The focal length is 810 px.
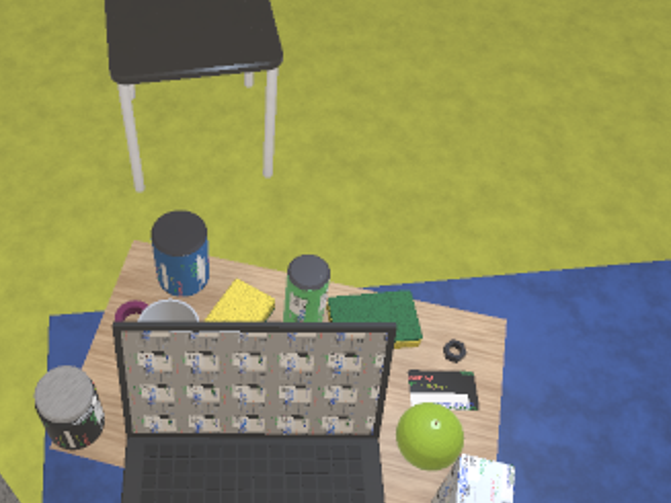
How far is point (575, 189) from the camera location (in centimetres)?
246.4

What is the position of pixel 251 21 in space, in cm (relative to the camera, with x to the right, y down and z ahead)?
(-22.0, -59.9, 208.1)

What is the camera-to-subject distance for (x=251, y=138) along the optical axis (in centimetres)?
246.4

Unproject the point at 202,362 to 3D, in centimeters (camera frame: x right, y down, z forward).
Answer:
(-15.1, 12.5, 90.7)

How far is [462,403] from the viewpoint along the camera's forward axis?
1.066 meters

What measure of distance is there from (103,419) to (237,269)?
28.4cm

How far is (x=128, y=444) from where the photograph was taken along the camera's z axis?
0.974m

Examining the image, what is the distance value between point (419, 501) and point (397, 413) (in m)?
0.111

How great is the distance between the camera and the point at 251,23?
207.7 centimetres

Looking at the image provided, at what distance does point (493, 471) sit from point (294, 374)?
234 mm

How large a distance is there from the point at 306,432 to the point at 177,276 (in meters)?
0.263

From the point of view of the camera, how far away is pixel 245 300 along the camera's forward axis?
42.79 inches

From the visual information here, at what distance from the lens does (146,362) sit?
2.953 feet

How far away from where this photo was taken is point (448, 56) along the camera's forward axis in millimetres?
2744

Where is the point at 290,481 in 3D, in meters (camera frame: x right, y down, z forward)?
(-0.055, 0.273, 0.972)

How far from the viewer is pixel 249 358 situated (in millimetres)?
909
